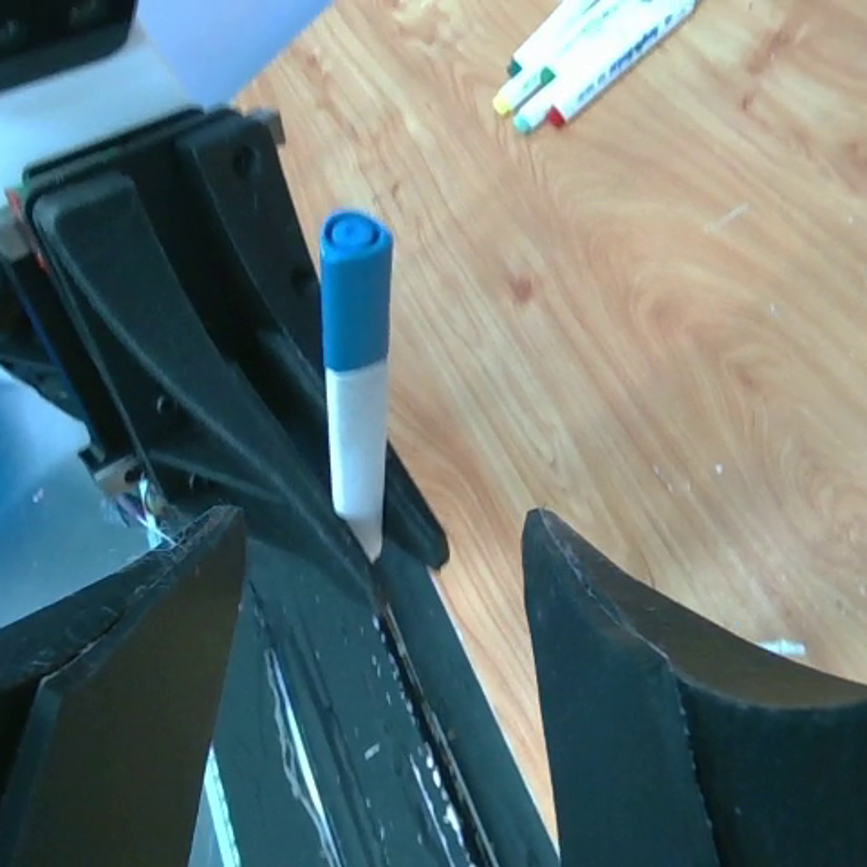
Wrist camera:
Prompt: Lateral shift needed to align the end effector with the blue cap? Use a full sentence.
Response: The arm's lateral step to align the jaws with the blue cap is 0.4 cm left.

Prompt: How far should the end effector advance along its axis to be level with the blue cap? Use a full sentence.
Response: The approach-axis offset between the TCP and the blue cap is 2.4 cm.

